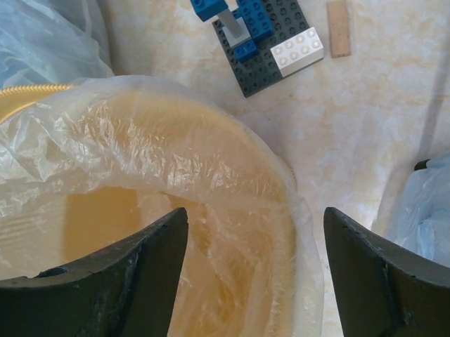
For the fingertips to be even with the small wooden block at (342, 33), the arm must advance 0.338 meters.
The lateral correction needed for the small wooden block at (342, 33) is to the right.
